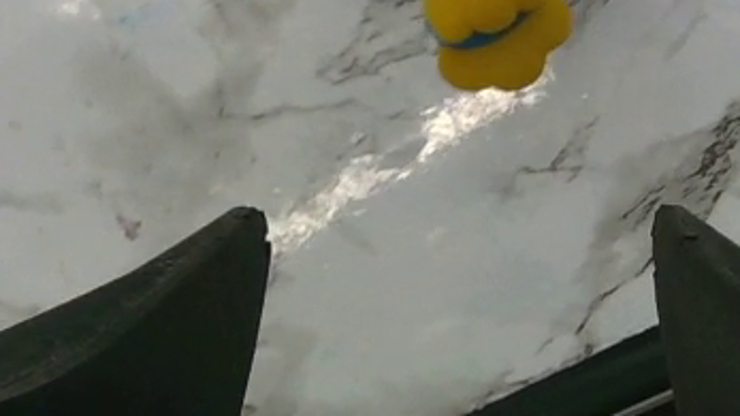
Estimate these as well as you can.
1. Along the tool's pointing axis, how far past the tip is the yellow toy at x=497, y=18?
Approximately 38 mm.
